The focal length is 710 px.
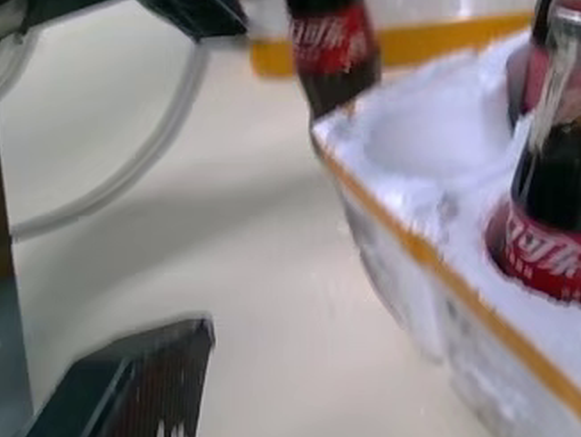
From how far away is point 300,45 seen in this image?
0.419 metres

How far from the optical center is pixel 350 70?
0.428m

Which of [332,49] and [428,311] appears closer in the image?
[428,311]

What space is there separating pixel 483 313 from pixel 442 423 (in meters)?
0.091

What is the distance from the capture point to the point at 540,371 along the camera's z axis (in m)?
0.215

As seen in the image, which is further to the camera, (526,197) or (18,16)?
(18,16)

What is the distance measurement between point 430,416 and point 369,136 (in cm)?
13.2

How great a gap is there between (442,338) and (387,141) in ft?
0.311

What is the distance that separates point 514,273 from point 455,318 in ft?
0.116

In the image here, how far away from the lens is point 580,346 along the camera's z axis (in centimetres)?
20.8

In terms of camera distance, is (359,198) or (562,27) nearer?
(562,27)

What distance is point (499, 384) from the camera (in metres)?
0.257

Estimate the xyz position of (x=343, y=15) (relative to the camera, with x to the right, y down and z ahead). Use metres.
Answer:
(0.031, -0.115, 0.416)

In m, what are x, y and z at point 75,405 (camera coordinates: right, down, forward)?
(-0.021, 0.018, 0.069)

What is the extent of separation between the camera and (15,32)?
38.8cm

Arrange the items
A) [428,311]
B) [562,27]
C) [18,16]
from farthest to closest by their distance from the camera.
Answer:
[18,16], [428,311], [562,27]

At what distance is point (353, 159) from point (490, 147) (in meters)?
0.077

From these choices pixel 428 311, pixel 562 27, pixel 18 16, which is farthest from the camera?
pixel 18 16

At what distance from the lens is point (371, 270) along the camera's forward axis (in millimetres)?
351

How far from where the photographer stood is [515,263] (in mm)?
241

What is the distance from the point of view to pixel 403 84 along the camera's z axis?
343 mm

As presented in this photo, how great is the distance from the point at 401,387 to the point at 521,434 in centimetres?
7.6

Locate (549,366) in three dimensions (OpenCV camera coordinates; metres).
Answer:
(0.080, 0.045, 0.207)
